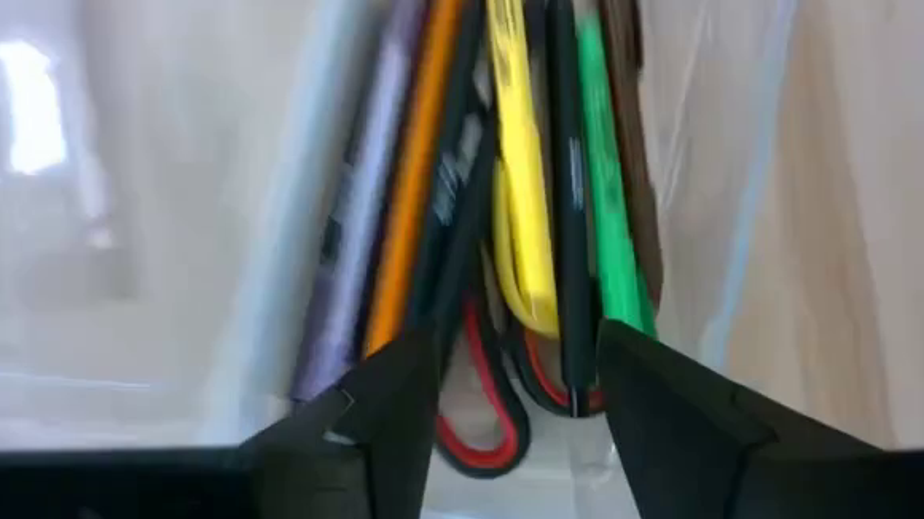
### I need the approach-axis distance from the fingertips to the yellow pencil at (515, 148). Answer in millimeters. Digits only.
56

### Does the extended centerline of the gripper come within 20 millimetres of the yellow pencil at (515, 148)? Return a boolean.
False

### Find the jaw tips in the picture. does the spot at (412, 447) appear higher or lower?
Lower

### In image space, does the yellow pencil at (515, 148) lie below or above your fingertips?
Above

